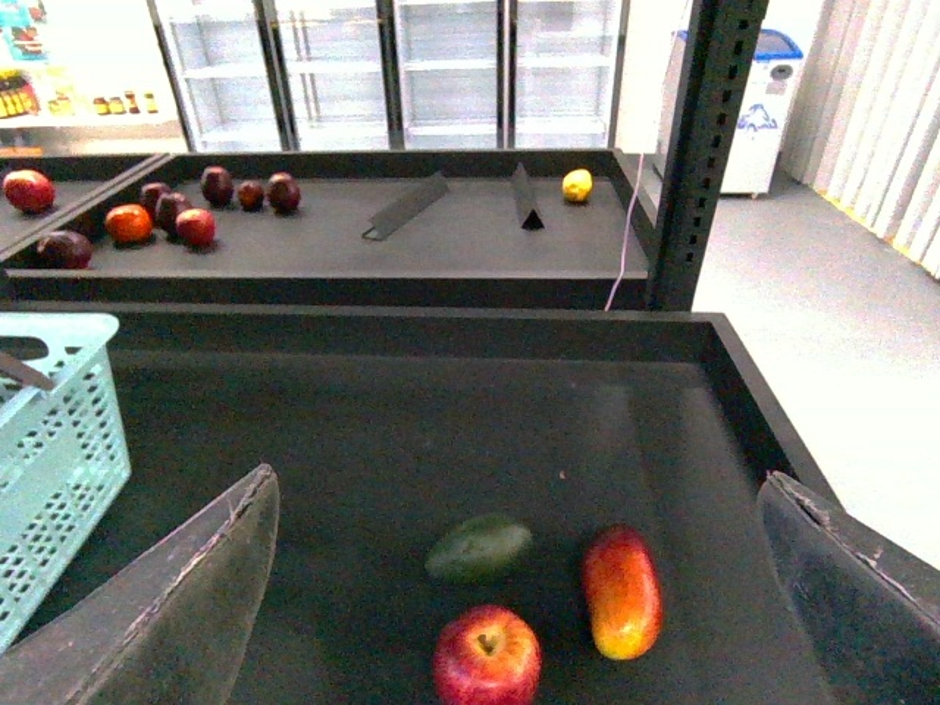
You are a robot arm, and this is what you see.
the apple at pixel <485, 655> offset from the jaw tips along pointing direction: 176 mm
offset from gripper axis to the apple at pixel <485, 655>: right by 2 mm / down by 319 mm
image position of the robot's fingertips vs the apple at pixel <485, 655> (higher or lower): higher
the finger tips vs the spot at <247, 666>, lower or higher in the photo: higher
